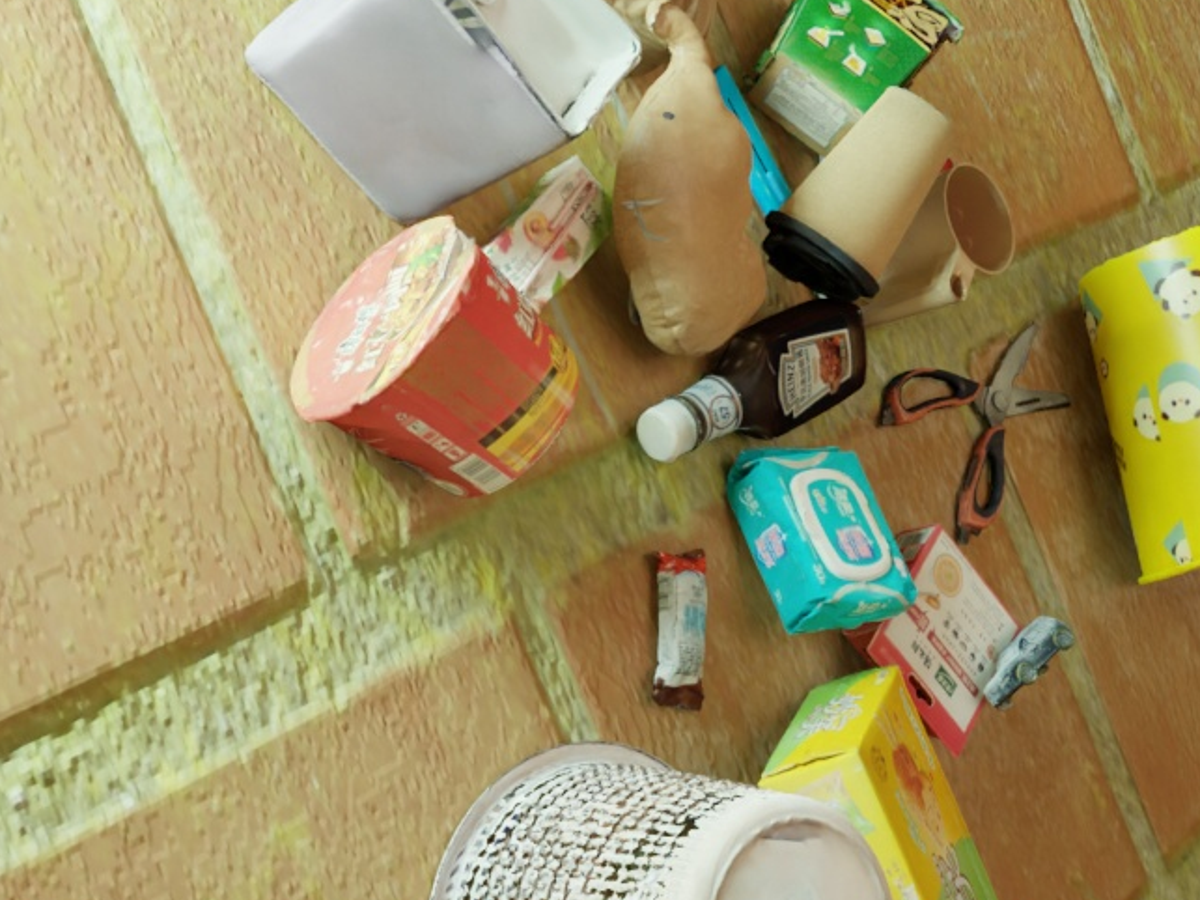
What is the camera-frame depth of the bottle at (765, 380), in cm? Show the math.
Opposite edges: (640, 447), (865, 327)
Physical span across the view ≈ 17.2 cm
Apparent span = √((865 − 640)² + (447 − 327)²) = 255 px
Focal length ≈ 1710 px
Depth = focal length × physical span ÷ apparent span = 1710 × 17.2 ÷ 255 = 115.3 cm
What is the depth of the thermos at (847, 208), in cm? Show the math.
Opposite edges: (911, 91), (804, 286)
Physical span across the view ≈ 15.2 cm
Apparent span = √((911 − 804)² + (286 − 91)²) = 222 px
Depth = focal length × physical span ÷ apparent span = 1710 × 15.2 ÷ 222 = 117.1 cm
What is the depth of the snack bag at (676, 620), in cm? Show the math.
Opposite edges: (682, 553), (677, 708)
Physical span across the view ≈ 9.9 cm
Apparent span = √((682 − 677)² + (708 − 553)²) = 155 px
Depth = focal length × physical span ÷ apparent span = 1710 × 9.9 ÷ 155 = 109.2 cm
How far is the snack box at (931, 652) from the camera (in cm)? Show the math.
Opposite edges: (936, 524), (958, 754)
Physical span across the view ≈ 16.4 cm
Apparent span = √((958 − 936)² + (754 − 524)²) = 231 px
Depth = focal length × physical span ÷ apparent span = 1710 × 16.4 ÷ 231 = 121.4 cm
